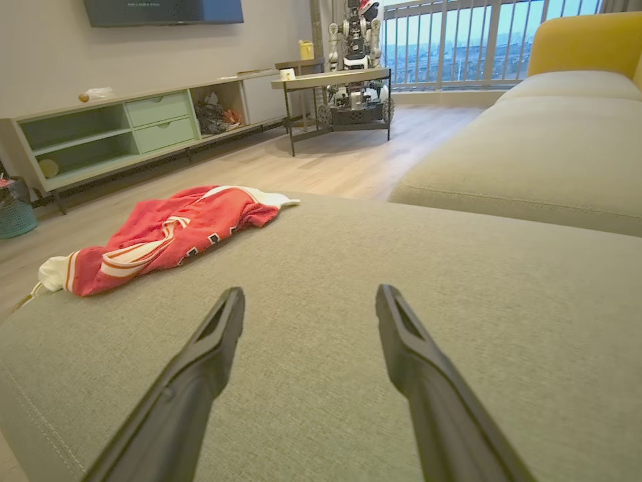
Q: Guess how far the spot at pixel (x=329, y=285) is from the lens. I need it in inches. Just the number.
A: 12.4
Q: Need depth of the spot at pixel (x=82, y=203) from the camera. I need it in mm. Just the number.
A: 1904
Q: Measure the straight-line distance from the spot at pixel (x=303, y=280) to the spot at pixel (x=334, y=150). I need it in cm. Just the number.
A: 214.9
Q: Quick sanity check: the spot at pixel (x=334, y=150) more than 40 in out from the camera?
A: yes
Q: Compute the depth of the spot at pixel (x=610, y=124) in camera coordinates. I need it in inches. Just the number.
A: 33.8
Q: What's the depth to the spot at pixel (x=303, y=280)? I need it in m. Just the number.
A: 0.327
